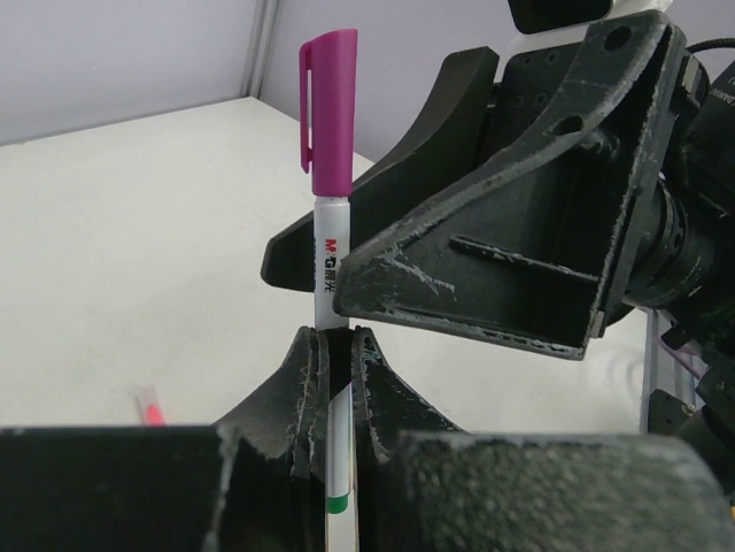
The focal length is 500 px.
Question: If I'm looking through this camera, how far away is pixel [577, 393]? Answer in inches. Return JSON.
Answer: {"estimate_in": 20.0}

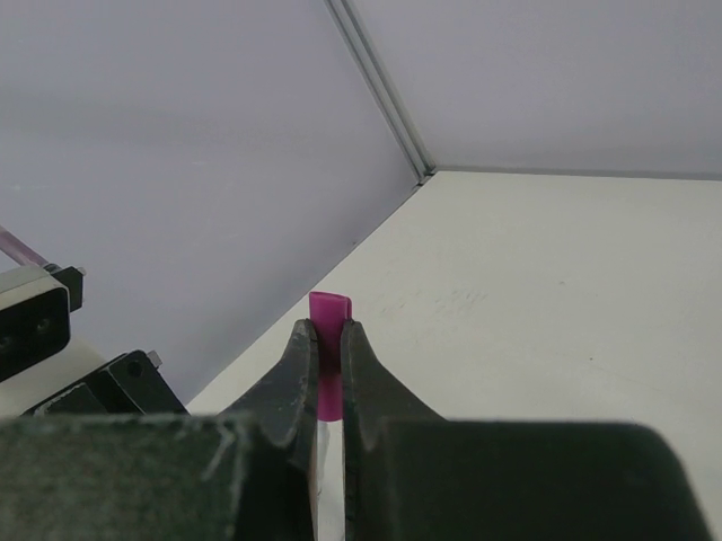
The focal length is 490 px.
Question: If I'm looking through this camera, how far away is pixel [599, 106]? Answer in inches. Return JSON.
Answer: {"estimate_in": 22.5}

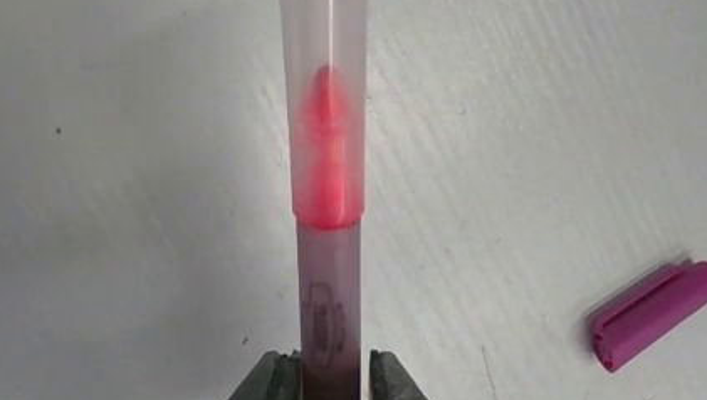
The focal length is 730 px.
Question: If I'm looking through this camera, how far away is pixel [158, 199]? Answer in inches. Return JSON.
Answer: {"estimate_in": 6.8}

